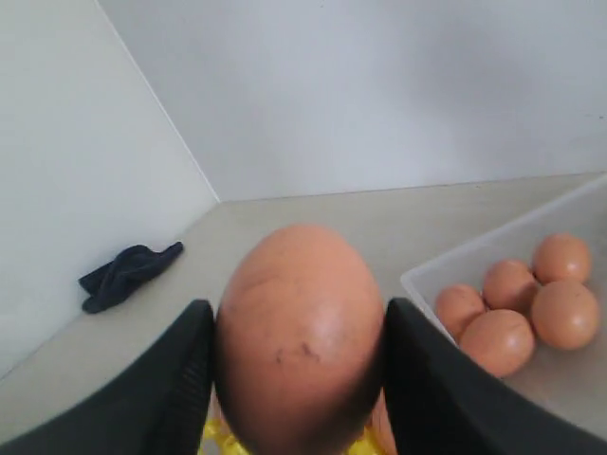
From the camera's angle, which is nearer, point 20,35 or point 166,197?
point 20,35

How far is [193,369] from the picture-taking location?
9.7cm

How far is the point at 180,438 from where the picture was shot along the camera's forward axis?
0.090m

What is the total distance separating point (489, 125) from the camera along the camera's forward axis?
0.581 m

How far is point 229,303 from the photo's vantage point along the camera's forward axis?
4.22 inches

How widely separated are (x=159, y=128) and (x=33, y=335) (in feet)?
1.470

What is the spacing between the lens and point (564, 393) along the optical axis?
32.6 centimetres

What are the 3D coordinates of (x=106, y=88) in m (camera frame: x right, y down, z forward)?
(-0.361, -0.222, 0.871)

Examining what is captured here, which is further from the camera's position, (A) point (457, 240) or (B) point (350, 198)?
(B) point (350, 198)

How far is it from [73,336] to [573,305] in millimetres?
787

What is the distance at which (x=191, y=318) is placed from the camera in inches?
4.10

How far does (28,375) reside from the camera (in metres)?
0.771

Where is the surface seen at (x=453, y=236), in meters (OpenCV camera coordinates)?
(0.181, 0.033, 0.560)

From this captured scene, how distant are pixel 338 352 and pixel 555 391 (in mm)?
307

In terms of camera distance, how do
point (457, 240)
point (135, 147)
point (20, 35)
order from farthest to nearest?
point (135, 147) → point (20, 35) → point (457, 240)

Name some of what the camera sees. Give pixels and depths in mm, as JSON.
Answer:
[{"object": "white wall", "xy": [57, 190], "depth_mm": 833}, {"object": "pale table", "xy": [427, 213], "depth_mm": 635}, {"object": "dark crumpled cloth", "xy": [128, 275], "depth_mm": 853}]

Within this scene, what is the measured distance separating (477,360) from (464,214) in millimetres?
283

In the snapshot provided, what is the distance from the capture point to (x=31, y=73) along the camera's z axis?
780mm
